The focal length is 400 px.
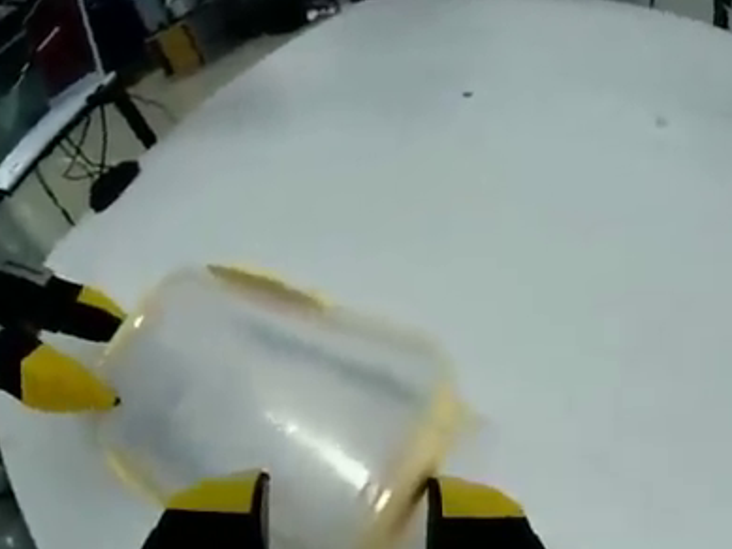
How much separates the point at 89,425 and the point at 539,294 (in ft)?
1.12

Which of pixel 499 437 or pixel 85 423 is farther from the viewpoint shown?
pixel 85 423

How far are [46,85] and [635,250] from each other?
3.356 ft

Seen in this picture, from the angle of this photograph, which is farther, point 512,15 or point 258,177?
point 512,15

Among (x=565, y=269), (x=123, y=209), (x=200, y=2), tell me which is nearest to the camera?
(x=565, y=269)

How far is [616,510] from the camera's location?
13.3 centimetres

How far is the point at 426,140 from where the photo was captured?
0.35 m

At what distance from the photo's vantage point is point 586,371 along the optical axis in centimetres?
18.3

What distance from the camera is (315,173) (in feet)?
1.19

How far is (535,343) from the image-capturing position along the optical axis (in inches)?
7.93

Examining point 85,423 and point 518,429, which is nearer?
point 518,429

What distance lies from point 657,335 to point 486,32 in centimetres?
53.2

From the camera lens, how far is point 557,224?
0.25 meters

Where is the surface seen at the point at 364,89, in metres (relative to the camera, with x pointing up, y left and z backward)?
(0.235, -0.001, -0.467)

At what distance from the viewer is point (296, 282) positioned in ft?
0.91

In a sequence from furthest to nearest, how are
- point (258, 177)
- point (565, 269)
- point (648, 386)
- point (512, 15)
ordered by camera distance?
point (512, 15), point (258, 177), point (565, 269), point (648, 386)

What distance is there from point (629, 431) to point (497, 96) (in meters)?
0.34

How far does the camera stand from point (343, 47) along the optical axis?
618 mm

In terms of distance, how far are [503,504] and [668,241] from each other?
0.23m

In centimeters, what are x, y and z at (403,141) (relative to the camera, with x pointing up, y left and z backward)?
(12.5, -3.6, -35.9)

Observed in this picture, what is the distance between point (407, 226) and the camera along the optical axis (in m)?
0.28

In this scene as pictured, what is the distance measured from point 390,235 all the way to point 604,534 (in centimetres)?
23.0

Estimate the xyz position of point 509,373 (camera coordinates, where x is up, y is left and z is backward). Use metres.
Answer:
(-0.051, -0.076, -0.195)
